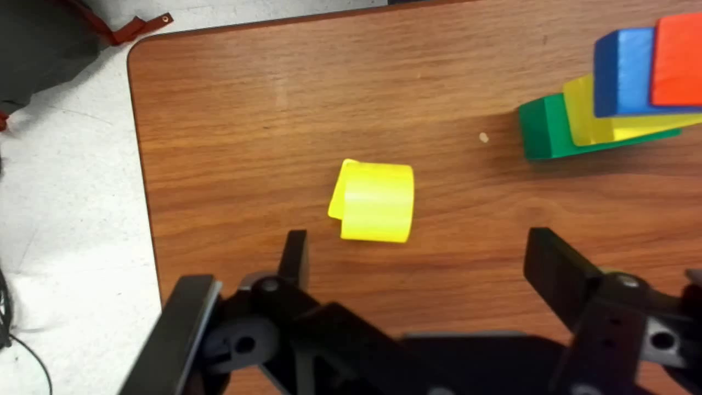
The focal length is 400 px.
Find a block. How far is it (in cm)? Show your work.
Position in the image: (625, 47)
Edges: (644, 28), (648, 115)
Span in pixels = √((648 - 644)² + (115 - 28)²) = 87 px
Actual span ≈ 2.9 cm
Depth = focal length × actual span / span in pixels = 400 × 2.9 / 87 = 13.3 cm
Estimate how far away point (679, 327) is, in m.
0.11
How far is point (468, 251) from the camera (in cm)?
22.8
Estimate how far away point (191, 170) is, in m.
0.23
